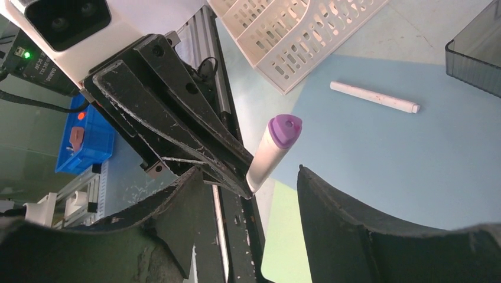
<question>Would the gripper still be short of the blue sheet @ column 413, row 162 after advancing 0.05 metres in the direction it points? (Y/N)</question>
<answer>Y</answer>
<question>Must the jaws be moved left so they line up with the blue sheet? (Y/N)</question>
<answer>N</answer>
